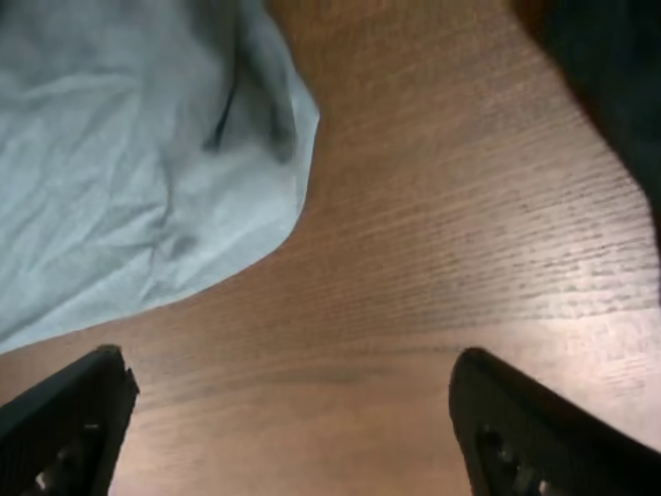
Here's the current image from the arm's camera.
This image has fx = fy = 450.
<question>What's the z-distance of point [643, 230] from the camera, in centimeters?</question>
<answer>About 16.5 cm.</answer>
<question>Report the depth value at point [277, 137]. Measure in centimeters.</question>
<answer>Maybe 15.4 cm.</answer>
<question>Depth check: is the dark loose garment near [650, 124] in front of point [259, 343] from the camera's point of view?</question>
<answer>yes</answer>
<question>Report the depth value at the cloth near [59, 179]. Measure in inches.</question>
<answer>The cloth near [59, 179] sits about 6.4 in away.</answer>
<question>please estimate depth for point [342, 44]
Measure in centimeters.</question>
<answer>It's about 14.2 cm away.</answer>
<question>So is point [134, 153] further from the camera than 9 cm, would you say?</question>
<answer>yes</answer>
